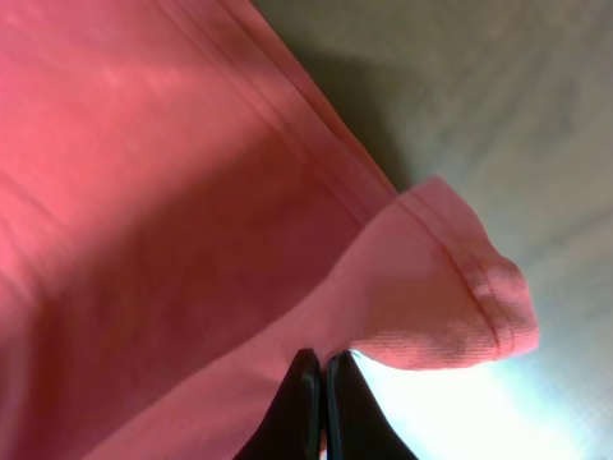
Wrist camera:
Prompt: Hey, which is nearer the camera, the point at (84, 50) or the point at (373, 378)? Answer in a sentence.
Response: The nearer one is the point at (84, 50).

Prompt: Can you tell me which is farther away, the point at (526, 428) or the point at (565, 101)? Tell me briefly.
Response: Farther: the point at (526, 428)

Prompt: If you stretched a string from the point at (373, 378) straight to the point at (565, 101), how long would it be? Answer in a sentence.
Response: My estimate is 16.6 cm.

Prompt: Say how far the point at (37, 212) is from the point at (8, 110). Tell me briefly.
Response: Somewhere around 4.6 cm.

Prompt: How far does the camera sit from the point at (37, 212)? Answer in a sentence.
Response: The point at (37, 212) sits about 19.7 cm away.

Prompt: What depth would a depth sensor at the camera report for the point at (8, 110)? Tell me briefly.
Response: Approximately 18.2 cm.

